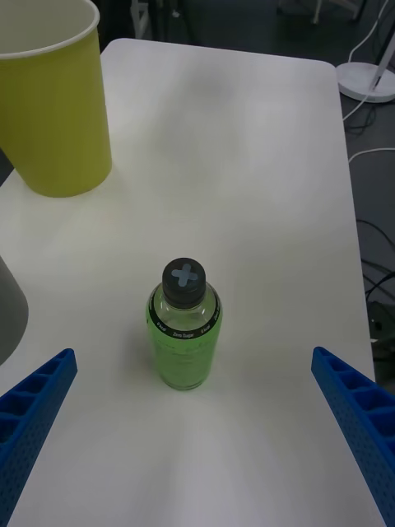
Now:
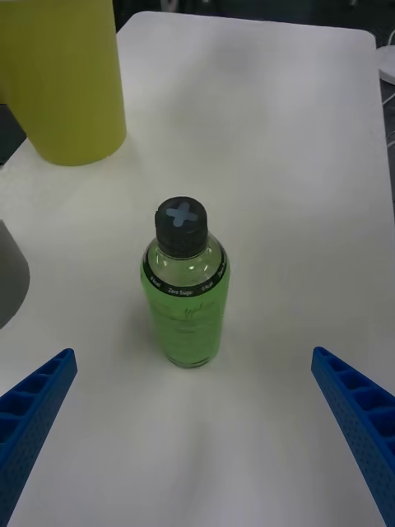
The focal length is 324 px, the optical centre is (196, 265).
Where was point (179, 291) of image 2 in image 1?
[182, 335]
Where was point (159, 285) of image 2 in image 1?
[164, 329]
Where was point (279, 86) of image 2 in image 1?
[252, 115]
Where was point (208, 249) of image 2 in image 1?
[205, 297]
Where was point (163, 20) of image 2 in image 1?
[140, 48]
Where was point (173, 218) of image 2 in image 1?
[178, 278]
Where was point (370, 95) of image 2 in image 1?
[334, 124]
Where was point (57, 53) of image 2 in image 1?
[50, 102]
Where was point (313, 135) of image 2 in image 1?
[285, 164]
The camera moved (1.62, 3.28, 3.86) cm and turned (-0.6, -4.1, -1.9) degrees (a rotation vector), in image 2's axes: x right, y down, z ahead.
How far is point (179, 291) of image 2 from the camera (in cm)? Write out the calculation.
Match in image 1: (182, 335)
Lens distortion: small
Without the rotation = (182, 335) rotated by (0.6, 4.1, 1.9) degrees = (203, 331)
Disparity in y = 331 − 291 = 40 px
Pixels from centre = 331 − 265 = 66 px
Depth = (focal length × move down − pixels from centre × move ahead) ÷ disparity = (324 × 3.28 − 66 × 3.86) ÷ 40 = (1062.72 − 254.76) ÷ 40 = 807.96 ÷ 40 = 20.2 cm
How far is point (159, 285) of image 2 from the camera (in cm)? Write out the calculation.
Match in image 1: (164, 329)
Lens distortion: small
Without the rotation = (164, 329) rotated by (0.6, 4.1, 1.9) degrees = (185, 324)
Disparity in y = 324 − 285 = 39 px
Pixels from centre = 324 − 265 = 59 px
Depth = (focal length × move down − pixels from centre × move ahead) ÷ disparity = (324 × 3.28 − 59 × 3.86) ÷ 39 = (1062.72 − 227.74) ÷ 39 = 834.98 ÷ 39 = 21.4 cm
